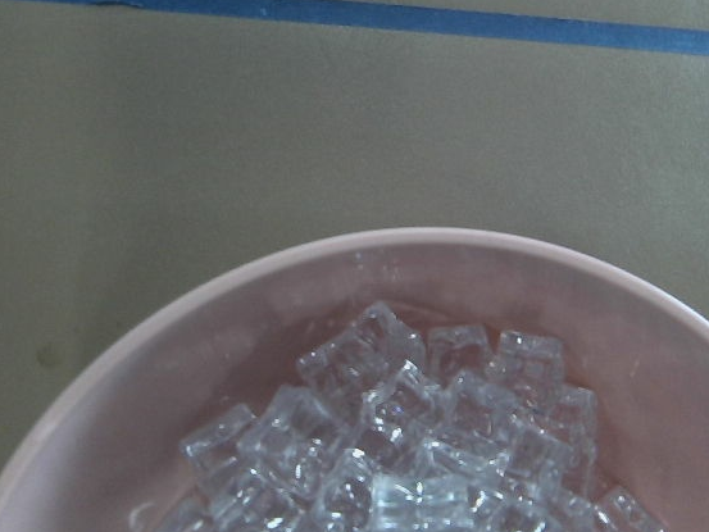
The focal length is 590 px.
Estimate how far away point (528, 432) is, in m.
0.177
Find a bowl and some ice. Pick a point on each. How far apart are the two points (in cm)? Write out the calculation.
Bowl: pixel (96, 474), depth ~ 14.8 cm
Ice: pixel (458, 349), depth ~ 18.2 cm
Gap in the image plane ~ 9.9 cm
Depth gap = 18.2 - 14.8 = 3.4 cm
Total distance = sqrt(gap in the image plane**2 + depth gap**2) = sqrt(9.9**2 + 3.4**2) = 10.5 cm
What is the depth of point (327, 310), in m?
0.167
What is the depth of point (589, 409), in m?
0.183
